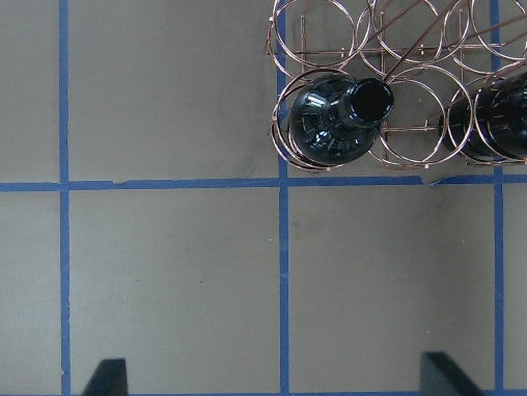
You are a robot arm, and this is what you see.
Query: how much left or right till im lined up with the glossy black wine bottle at column 339, row 110
A. right 5.3 cm
B. left 5.3 cm
Result: A.
Query: Could you estimate how far the glossy black wine bottle at column 339, row 110 is from the camera?
A. 14.9 cm
B. 30.1 cm
Result: B.
Query: In the image, to point at the glossy black wine bottle at column 339, row 110, up or down for the end effector?
A. up
B. down
Result: A.
